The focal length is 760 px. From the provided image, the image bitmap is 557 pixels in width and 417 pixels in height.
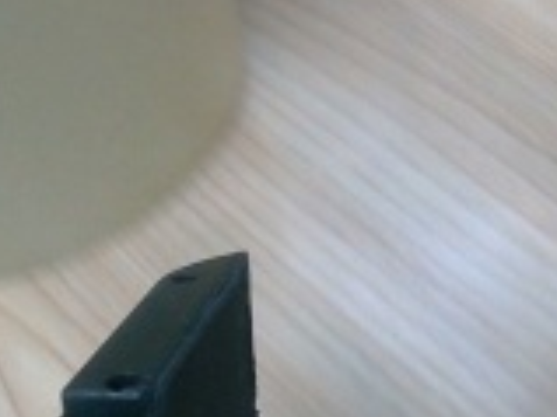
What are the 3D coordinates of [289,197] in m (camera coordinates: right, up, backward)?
(0.003, 0.002, -0.200)

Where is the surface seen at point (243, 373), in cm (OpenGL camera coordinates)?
(-0.4, -2.0, -9.2)

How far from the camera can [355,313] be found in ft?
0.579

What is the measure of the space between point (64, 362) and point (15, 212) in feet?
0.121

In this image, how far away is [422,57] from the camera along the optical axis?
0.222m

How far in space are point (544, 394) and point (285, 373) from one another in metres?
0.058

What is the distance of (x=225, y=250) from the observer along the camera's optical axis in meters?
0.193

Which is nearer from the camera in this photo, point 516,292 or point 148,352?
point 148,352

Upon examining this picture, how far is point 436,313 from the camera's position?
0.173m

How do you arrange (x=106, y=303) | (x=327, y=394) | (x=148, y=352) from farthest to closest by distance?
(x=106, y=303) > (x=327, y=394) > (x=148, y=352)

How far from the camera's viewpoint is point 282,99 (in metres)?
0.221

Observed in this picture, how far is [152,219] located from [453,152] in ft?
0.263

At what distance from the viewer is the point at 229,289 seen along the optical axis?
8.9cm

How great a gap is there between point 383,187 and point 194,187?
0.050 meters

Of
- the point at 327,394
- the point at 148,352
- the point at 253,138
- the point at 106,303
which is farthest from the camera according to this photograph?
the point at 253,138

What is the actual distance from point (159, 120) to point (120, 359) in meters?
0.129

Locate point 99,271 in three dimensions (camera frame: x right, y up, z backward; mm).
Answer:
(-43, -16, -196)

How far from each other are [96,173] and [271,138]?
0.048 metres

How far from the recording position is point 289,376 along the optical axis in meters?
0.170

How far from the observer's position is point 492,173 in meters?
0.194

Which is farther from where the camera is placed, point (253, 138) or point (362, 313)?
point (253, 138)

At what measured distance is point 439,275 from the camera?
17.9 cm

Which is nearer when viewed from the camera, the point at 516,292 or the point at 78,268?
the point at 516,292
